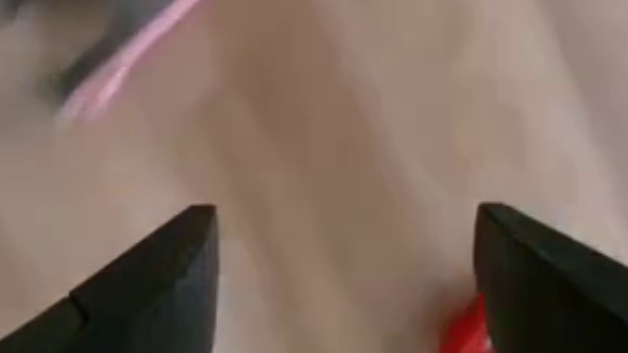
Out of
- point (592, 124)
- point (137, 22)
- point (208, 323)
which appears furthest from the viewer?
point (592, 124)

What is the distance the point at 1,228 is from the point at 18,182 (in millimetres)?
14

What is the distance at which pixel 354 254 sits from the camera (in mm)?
215

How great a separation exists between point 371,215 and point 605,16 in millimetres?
93

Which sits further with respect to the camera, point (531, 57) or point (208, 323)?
point (531, 57)

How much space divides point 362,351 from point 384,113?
73 mm

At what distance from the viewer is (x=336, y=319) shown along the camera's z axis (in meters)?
0.22

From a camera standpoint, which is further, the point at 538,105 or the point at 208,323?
the point at 538,105

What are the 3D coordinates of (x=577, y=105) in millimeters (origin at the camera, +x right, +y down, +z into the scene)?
(80, -22, 216)

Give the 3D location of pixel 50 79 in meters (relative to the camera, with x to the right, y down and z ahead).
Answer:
(-0.075, -0.028, 0.196)

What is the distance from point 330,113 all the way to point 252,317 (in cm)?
6.5

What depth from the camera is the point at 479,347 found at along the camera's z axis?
21.6 centimetres

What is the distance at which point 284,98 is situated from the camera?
0.673ft

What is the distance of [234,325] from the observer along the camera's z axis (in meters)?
0.21

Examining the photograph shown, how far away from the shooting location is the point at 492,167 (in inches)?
8.49

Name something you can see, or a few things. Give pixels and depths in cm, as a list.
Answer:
- red stapler [471,345]: 21.6 cm

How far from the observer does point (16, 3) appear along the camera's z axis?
0.630 feet

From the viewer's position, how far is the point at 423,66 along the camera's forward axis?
0.21 meters
